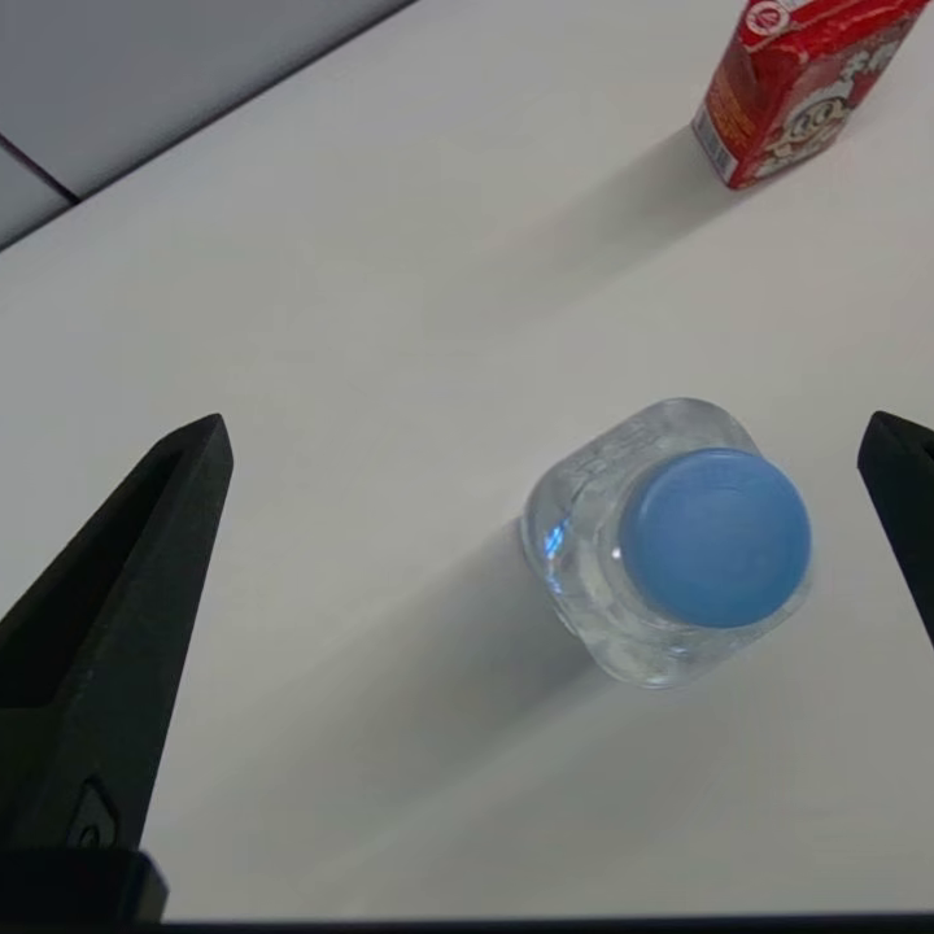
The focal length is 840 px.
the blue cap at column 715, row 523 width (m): 0.033
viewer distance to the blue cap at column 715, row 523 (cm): 14.6
